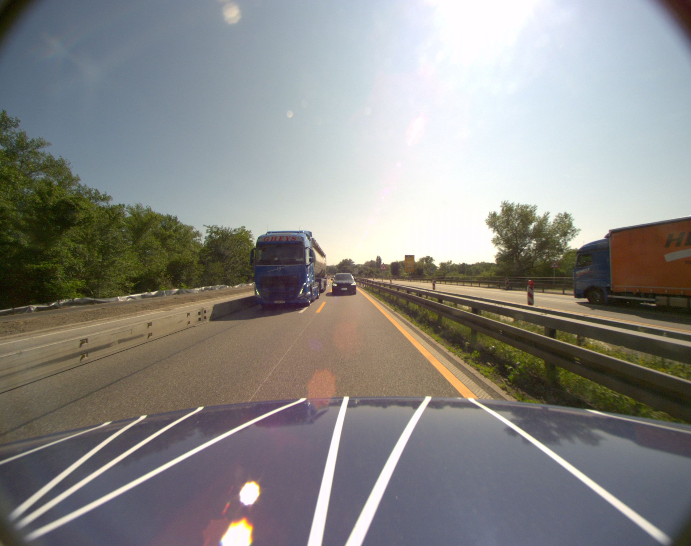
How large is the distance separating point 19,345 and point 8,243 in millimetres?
10520

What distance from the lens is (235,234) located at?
38433mm

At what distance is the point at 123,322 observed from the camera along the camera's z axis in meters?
9.63

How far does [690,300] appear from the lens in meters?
10.2

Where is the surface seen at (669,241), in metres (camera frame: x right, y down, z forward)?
(13.64, -1.46, 10.28)

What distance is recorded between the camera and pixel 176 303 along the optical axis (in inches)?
573

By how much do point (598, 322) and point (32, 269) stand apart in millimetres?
25573

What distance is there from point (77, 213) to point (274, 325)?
14.0m

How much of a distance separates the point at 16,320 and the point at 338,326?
12.5 meters

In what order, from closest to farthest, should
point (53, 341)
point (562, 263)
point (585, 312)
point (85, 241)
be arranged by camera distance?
point (53, 341) < point (585, 312) < point (85, 241) < point (562, 263)

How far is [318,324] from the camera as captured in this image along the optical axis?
826 centimetres

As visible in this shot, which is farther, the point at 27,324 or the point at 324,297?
the point at 324,297

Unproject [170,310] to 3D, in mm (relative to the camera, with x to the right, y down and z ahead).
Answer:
(-9341, 1836, 12836)

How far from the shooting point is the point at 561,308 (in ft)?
44.3

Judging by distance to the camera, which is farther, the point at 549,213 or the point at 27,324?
the point at 549,213

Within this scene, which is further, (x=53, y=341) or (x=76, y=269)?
(x=76, y=269)

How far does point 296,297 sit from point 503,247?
32888 millimetres

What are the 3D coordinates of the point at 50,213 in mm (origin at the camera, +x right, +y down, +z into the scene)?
(-15510, -3227, 12701)

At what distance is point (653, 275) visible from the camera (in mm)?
10830

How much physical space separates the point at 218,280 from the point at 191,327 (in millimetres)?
27017

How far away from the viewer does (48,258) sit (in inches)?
490

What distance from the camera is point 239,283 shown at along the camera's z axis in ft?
136

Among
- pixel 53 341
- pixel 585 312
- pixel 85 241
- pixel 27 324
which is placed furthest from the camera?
pixel 85 241
